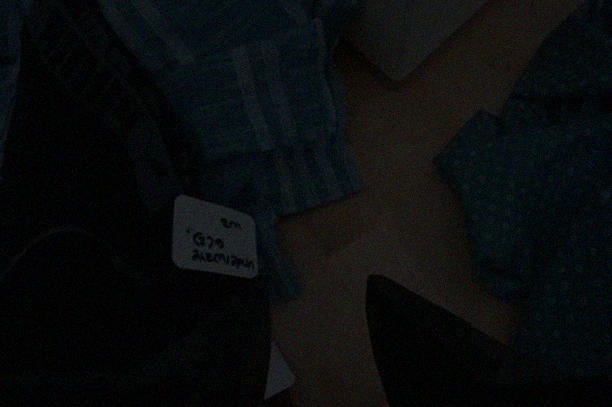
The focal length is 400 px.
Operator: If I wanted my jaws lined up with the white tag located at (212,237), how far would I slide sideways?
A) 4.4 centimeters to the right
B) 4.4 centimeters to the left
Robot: B) 4.4 centimeters to the left
